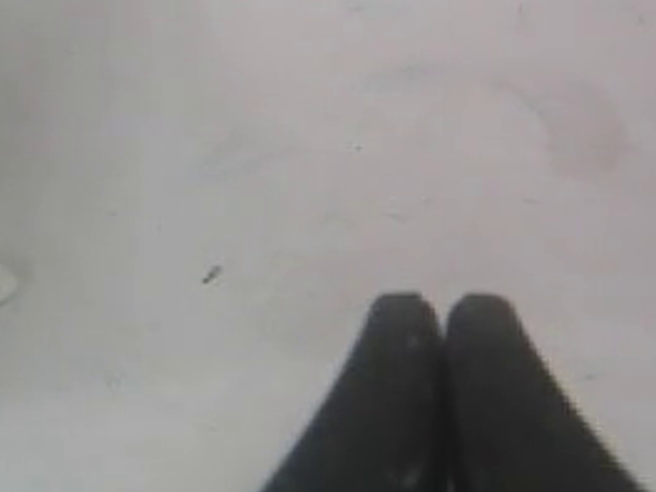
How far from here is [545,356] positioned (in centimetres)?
33.0

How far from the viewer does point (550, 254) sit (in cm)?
35.7

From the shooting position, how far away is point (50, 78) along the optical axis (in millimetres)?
445

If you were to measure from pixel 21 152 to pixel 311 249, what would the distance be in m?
0.113

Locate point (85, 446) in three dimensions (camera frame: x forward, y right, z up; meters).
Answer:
(0.329, -0.061, -0.049)

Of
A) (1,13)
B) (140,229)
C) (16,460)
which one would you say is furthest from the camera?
(1,13)

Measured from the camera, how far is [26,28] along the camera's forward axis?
0.471m

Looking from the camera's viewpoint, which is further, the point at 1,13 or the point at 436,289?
the point at 1,13

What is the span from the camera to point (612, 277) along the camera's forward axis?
1.142 feet

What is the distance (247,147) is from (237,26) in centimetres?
7.3

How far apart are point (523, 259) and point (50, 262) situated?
0.140m

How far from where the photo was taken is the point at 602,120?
39.7 cm

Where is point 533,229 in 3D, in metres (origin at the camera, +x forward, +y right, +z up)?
(0.364, 0.061, 0.005)

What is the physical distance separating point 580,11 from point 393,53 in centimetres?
7.3

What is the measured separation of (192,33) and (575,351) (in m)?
0.203

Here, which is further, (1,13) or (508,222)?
(1,13)

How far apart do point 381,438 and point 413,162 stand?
30.3cm

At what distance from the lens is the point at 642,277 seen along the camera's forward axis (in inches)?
13.66

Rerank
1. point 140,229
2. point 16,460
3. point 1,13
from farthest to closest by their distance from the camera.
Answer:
1. point 1,13
2. point 140,229
3. point 16,460

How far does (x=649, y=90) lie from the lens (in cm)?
40.6

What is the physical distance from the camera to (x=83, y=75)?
1.458 feet

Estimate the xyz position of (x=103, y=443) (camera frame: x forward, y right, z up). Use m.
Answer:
(0.328, -0.056, -0.049)
